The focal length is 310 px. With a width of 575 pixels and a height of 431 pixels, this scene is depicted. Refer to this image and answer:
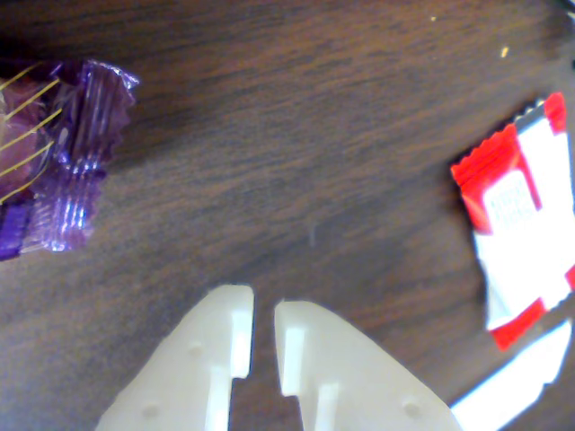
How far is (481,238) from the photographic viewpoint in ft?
0.83

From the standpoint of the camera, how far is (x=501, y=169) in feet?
0.79

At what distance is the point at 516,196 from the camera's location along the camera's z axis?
25.4cm

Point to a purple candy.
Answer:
(55, 162)

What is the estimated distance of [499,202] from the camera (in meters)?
0.25

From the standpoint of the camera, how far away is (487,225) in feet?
0.82

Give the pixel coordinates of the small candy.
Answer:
[517,221]

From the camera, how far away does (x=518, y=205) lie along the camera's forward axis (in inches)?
10.15

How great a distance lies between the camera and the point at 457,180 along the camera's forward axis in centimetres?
23.0
